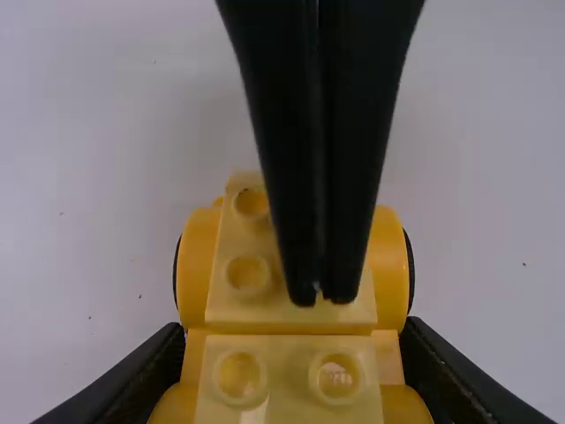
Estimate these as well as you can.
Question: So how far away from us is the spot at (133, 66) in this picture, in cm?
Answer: Seen from the camera, the spot at (133, 66) lies at a depth of 17.5 centimeters.

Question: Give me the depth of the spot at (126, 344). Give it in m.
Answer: In camera coordinates, the spot at (126, 344) has a depth of 0.103 meters.

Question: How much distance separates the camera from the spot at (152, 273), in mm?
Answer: The spot at (152, 273) is at a depth of 115 millimeters.

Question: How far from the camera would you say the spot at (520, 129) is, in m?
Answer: Seen from the camera, the spot at (520, 129) lies at a depth of 0.146 meters.

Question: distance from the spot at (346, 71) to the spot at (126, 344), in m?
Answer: In the real scene, the spot at (346, 71) and the spot at (126, 344) are separated by 0.100 meters, point to point.

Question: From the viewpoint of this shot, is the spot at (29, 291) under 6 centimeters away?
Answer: No

